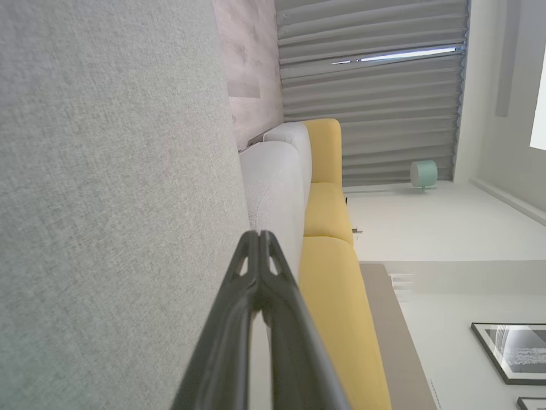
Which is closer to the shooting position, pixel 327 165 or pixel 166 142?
pixel 166 142

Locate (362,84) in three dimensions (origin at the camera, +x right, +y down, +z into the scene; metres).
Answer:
(1.041, -1.405, 3.352)

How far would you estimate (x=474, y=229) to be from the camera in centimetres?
232.9

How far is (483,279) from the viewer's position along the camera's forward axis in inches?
76.16

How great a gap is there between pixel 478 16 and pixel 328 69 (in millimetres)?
1558

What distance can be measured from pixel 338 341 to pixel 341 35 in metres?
3.324

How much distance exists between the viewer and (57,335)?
0.338 ft

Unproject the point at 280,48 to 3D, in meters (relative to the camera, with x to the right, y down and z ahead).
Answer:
(0.086, -1.844, 3.331)

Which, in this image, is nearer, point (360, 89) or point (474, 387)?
point (474, 387)

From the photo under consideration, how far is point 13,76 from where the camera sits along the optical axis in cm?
9.4

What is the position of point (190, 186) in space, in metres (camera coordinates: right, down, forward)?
(-0.065, -0.015, 0.216)

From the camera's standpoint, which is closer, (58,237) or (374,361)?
(58,237)

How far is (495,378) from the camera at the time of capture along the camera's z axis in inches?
54.35

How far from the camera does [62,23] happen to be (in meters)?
0.115

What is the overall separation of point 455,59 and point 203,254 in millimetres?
3924

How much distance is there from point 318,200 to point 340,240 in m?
0.640

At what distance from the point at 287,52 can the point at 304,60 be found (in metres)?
0.224

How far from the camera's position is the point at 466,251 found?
6.595ft

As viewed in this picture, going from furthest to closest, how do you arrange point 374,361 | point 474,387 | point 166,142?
point 474,387 > point 374,361 > point 166,142

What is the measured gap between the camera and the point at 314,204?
88.96 inches

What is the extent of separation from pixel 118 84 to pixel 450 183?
4.071 m

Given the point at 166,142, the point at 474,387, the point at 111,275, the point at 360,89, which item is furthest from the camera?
the point at 360,89

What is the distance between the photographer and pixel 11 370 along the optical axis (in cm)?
8.6
